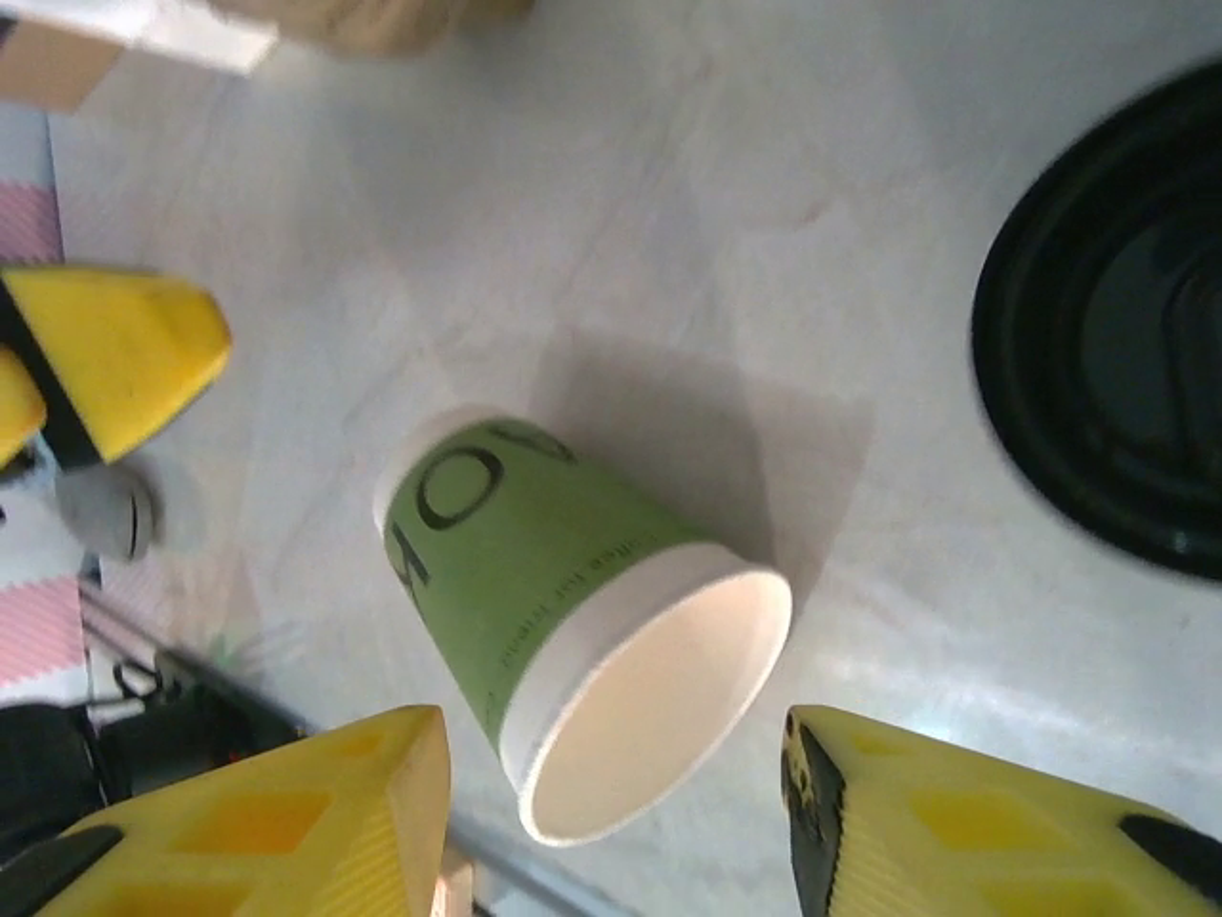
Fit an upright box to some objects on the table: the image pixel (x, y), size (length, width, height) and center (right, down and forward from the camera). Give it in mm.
1. green paper cup: [602, 642]; [119, 77, 86]; [-9, 28, 205] mm

